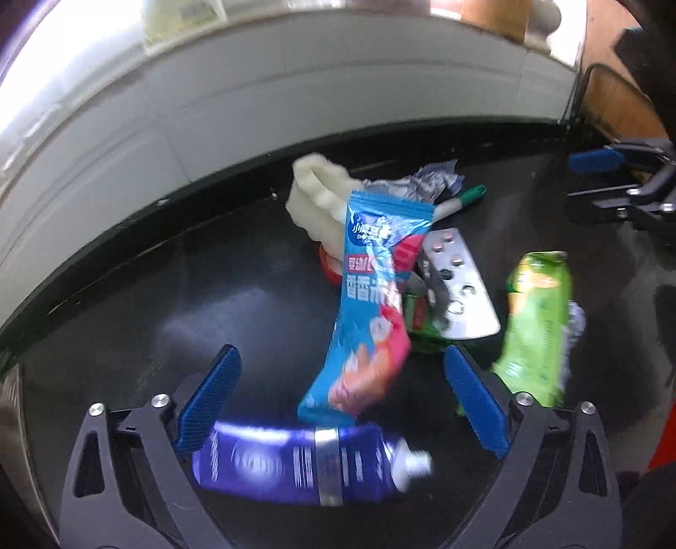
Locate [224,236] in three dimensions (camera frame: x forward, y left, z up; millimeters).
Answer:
(225, 107, 35)

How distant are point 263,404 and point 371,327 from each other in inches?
3.62

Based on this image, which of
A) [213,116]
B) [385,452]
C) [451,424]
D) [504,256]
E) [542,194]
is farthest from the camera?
[542,194]

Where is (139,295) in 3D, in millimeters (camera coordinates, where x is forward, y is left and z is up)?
(196, 193, -21)

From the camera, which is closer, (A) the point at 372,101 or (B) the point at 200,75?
(B) the point at 200,75

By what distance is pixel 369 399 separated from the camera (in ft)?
0.389

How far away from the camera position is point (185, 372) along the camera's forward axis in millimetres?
160

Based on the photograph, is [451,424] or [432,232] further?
[432,232]

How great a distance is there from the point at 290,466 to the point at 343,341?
0.274 ft

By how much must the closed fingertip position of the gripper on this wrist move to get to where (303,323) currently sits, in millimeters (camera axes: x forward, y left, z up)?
(48, 24, 0)

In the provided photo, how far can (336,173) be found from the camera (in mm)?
162

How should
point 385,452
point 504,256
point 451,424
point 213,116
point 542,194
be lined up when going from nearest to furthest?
point 385,452
point 451,424
point 213,116
point 504,256
point 542,194

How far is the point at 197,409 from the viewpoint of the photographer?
2.73 inches

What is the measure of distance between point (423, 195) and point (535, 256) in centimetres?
10.5

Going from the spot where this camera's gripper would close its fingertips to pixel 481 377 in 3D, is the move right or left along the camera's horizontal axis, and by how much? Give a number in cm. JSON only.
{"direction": "right", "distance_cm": 5.2}

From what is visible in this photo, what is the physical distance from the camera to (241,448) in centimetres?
12.6

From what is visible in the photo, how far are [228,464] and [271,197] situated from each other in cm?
23.6

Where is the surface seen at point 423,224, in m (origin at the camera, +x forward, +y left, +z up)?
(0.129, -0.044, 0.026)

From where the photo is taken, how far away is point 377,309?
0.121m

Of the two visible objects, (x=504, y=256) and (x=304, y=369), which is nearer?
(x=304, y=369)

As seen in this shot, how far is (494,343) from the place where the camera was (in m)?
0.161

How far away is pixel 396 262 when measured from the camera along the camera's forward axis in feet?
0.413

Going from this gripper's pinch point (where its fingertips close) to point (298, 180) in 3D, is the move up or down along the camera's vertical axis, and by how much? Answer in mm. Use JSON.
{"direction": "up", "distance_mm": 96}

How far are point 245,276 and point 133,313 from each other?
0.125m

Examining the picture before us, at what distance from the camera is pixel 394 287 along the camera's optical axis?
0.119m

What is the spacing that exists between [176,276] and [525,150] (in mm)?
498

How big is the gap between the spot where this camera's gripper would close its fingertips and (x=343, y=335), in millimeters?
6
